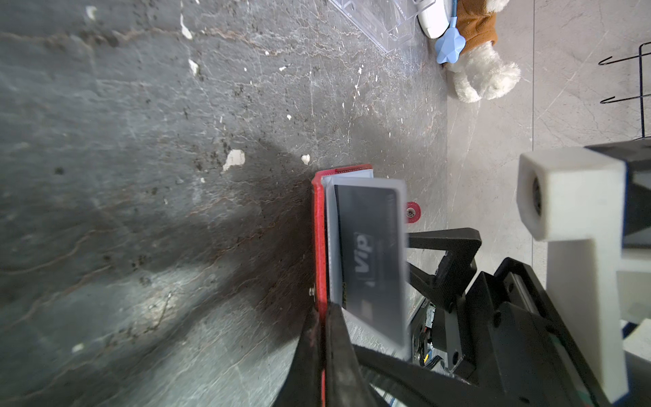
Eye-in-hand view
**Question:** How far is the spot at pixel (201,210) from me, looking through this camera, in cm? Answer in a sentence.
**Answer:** In camera coordinates, the spot at pixel (201,210) has a depth of 10 cm.

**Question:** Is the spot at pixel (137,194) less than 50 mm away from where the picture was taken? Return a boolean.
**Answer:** false

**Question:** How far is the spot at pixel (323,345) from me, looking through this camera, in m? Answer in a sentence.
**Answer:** The depth of the spot at pixel (323,345) is 0.08 m.

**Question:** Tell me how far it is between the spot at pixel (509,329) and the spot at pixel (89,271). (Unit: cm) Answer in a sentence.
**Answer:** Measured point to point, the spot at pixel (509,329) and the spot at pixel (89,271) are 17 cm apart.

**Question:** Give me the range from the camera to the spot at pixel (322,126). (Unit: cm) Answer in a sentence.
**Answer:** Measured from the camera, the spot at pixel (322,126) is 17 cm away.

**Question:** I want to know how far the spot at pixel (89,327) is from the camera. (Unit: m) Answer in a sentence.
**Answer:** In this image, the depth of the spot at pixel (89,327) is roughly 0.07 m.

